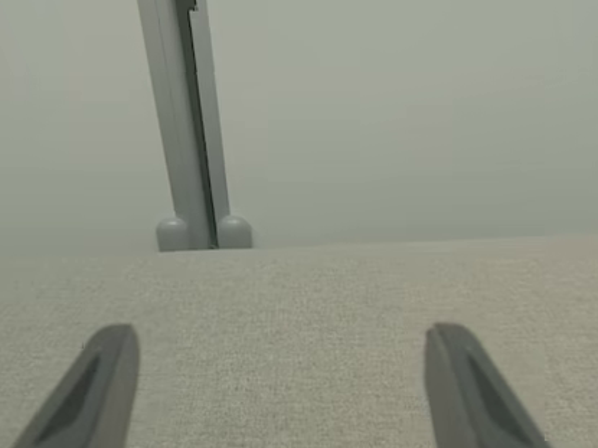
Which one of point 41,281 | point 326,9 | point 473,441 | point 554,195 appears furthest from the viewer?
point 554,195

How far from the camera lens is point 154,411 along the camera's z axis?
1.087ft

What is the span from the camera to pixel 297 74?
0.752 meters

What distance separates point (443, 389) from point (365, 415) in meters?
0.240

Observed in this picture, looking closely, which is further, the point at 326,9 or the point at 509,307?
the point at 326,9

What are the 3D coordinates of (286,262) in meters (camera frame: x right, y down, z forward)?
(-0.009, 0.027, 0.474)

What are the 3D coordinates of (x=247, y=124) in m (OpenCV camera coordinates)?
(-0.057, -0.106, 0.781)

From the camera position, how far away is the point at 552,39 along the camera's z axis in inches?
28.56

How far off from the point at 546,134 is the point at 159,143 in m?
0.416

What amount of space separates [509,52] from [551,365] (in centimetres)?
45.3

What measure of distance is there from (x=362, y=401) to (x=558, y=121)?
0.526m

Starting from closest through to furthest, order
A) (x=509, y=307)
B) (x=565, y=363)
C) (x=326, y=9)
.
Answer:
(x=565, y=363) → (x=509, y=307) → (x=326, y=9)

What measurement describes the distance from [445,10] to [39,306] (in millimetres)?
488

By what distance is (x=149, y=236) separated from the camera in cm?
84.8

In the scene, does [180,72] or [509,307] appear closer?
[509,307]

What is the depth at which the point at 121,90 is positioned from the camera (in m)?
0.767

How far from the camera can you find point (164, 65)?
0.756 meters

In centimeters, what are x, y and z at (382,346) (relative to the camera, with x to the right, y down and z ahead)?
(4.4, 6.5, 37.5)

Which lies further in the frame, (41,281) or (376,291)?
(41,281)

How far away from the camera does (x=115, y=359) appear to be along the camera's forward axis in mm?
93

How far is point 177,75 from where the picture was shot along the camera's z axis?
764 mm

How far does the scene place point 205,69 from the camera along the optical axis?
75.5 cm

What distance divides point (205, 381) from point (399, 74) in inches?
18.97
